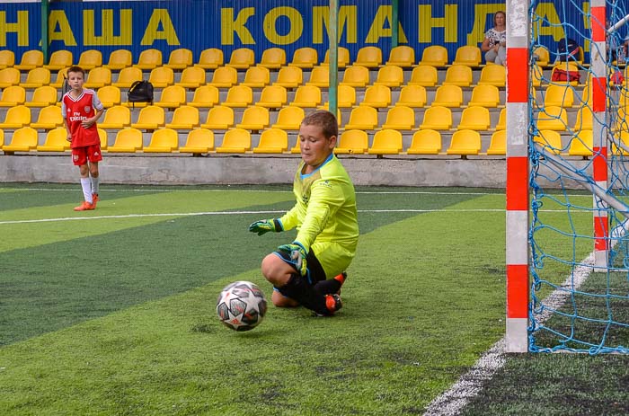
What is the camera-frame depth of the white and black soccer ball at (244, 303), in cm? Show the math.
Edge pixels: (215, 307), (267, 307)
Physical span across the line of sight ≈ 23.1 cm
Span in pixels = 267 - 215 = 52 px
Focal length ≈ 960 px
Depth = focal length * physical span / span in pixels = 960 * 23.1 / 52 = 426.5 cm
